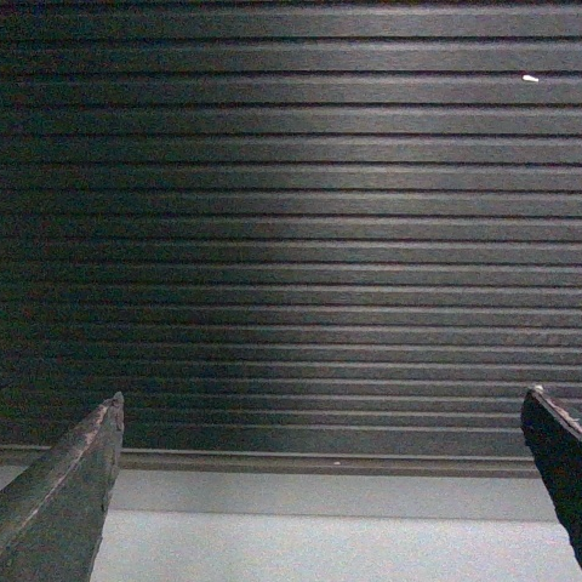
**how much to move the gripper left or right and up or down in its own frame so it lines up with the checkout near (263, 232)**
left: 0.022 m / down: 0.090 m

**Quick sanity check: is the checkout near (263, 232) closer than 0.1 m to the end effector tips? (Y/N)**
N

